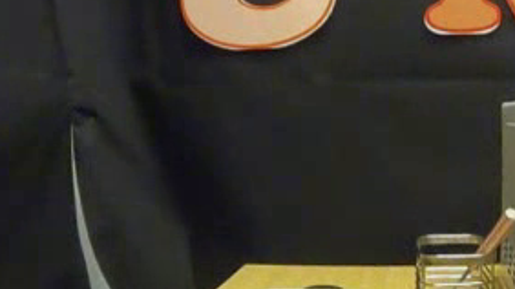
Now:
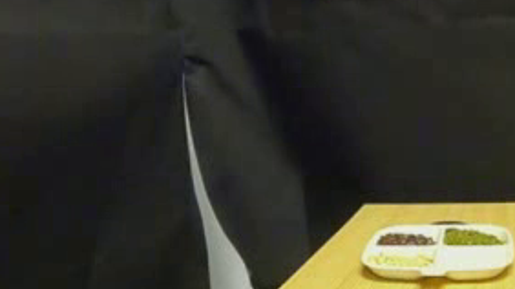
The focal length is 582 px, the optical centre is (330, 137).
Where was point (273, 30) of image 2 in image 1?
[163, 83]
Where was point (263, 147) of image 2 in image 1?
[148, 200]
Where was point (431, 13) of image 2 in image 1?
[317, 73]
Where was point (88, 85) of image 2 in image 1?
out of view
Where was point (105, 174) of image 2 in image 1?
out of view
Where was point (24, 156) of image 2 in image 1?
out of view
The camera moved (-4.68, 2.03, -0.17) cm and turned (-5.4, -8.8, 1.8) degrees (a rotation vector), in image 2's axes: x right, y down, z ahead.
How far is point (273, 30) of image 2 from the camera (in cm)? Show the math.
Same point in image 1: (163, 83)
Lens distortion: too large to triangulate
Estimated depth ≈ 101.9 cm
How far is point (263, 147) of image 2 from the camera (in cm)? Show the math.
Same point in image 1: (148, 200)
Lens distortion: too large to triangulate
Estimated depth ≈ 111.0 cm
